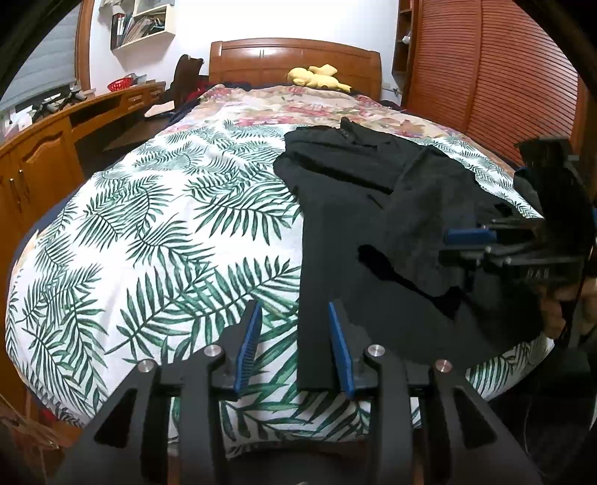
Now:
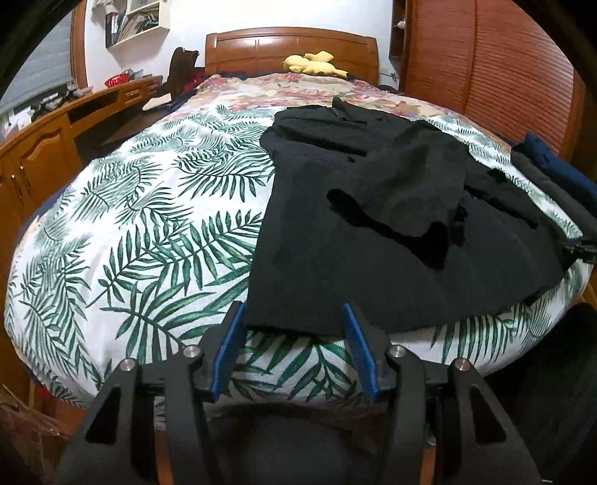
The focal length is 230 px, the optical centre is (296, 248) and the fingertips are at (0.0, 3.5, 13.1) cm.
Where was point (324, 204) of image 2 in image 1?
[351, 253]
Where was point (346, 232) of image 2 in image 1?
[371, 284]
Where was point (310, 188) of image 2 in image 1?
[336, 234]
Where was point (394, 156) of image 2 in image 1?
[411, 194]
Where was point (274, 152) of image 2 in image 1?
[296, 189]
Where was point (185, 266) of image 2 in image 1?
[218, 321]
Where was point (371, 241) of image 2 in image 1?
[394, 293]
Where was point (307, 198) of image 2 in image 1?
[334, 246]
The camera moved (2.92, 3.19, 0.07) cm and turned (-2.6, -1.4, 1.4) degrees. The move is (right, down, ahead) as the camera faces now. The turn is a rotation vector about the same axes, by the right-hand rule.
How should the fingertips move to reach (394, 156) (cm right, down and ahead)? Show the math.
Same point in image 1: (411, 194)
Lens distortion: too large to triangulate
Depth by eye ≈ 21.2 cm
Right of the camera ≈ 10.4 cm
Down from the camera ≈ -9.7 cm
Offset = (right, down, depth) − fingertips = (10.4, -9.7, 21.2) − (0.0, 3.5, 13.1) = (10.4, -13.2, 8.1) cm
Between the fingers? no
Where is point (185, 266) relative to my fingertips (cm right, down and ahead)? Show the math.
Same point in image 1: (218, 321)
Lens distortion: too large to triangulate
Depth by eye ≈ 14.6 cm
Right of the camera ≈ -7.7 cm
Down from the camera ≈ 1.3 cm
Offset = (right, down, depth) − fingertips = (-7.7, 1.3, 14.6) − (0.0, 3.5, 13.1) = (-7.7, -2.2, 1.5) cm
Between the fingers? no
